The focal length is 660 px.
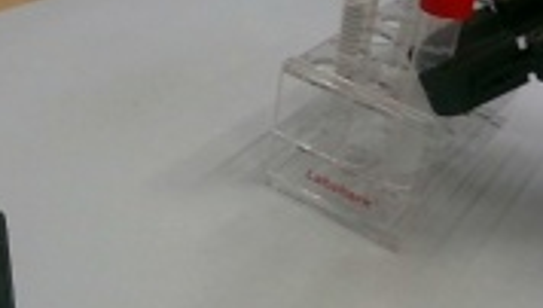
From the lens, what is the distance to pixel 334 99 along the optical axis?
309mm

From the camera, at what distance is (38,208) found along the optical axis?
1.039 ft

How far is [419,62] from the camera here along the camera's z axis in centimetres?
28.3

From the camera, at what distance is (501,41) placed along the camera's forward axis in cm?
27.3

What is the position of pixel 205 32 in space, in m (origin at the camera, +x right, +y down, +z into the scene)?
(-0.047, -0.087, 0.487)

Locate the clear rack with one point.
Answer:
(355, 163)

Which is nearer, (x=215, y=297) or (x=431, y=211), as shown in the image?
(x=215, y=297)

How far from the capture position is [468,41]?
0.929 feet

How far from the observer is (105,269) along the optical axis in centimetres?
29.0

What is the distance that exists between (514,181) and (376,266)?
118 millimetres

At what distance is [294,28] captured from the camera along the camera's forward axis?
1.663ft

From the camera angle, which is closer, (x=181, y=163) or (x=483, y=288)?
(x=483, y=288)

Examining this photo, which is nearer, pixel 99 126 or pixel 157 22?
pixel 99 126

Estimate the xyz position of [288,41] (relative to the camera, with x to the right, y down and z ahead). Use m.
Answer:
(0.012, -0.081, 0.490)

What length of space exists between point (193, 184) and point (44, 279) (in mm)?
94

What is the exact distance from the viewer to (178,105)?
0.405 metres

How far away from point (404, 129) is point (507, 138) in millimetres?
155

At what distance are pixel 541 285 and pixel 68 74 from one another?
0.977 feet
